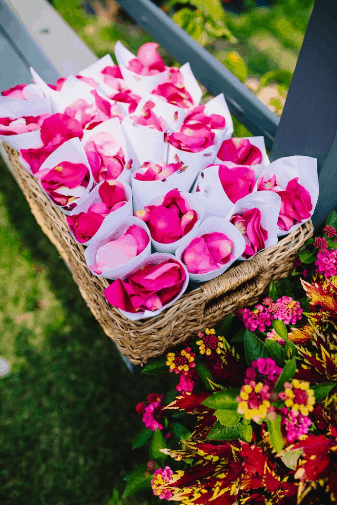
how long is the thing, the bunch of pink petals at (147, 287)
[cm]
Best guess, 8 cm.
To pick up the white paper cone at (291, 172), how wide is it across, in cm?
7 cm or so.
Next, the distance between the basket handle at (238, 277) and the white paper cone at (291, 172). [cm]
Best guess: 15 cm.
